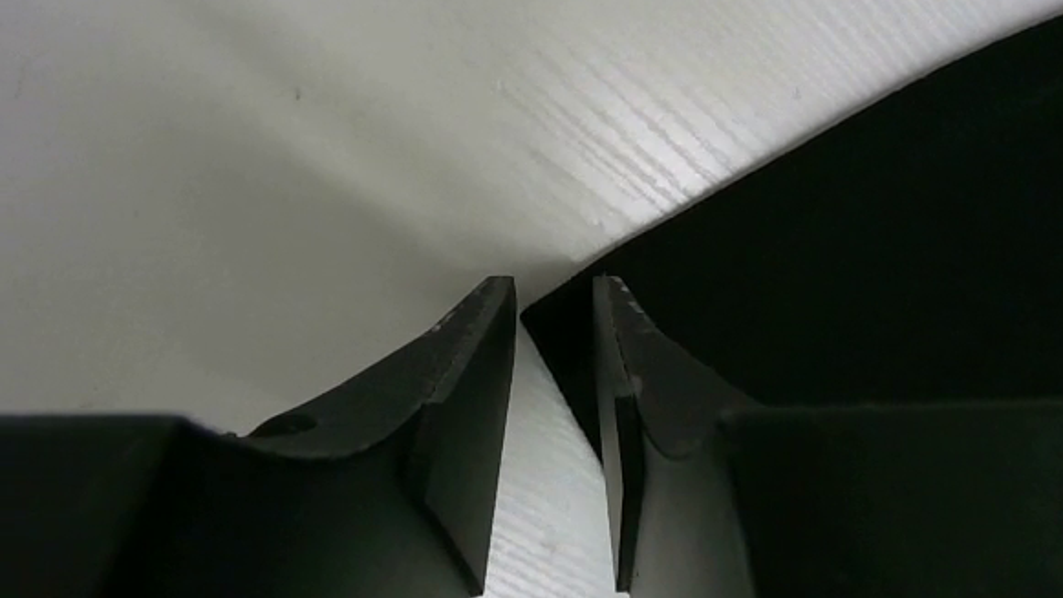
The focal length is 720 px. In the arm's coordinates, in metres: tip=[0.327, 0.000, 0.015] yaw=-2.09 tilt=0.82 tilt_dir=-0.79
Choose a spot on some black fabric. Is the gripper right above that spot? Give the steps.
Black fabric: pixel (965, 240)
Where the gripper would land: (541, 286)
Offset right in the image ≈ 0.109 m
Offset up in the image ≈ 0.006 m
Image right, in the arm's axes = (cos(yaw), sin(yaw)) = (cos(-2.09), sin(-2.09)) = (-0.496, -0.868)
Image up, in the arm's axes = (-sin(yaw), cos(yaw)) = (0.868, -0.496)
Move = offset right × image right + offset up × image up = 0.109 × (-0.496, -0.868) + 0.006 × (0.868, -0.496) = (-0.049, -0.098) m
Target = tip + move = (0.327, 0.000) + (-0.049, -0.098) = (0.278, -0.098) m
Length of the move = √((-0.049)² + (-0.098)²) = 0.110 m
Lined up (within 0.02 m)? 0.110 ≥ 0.02, so no
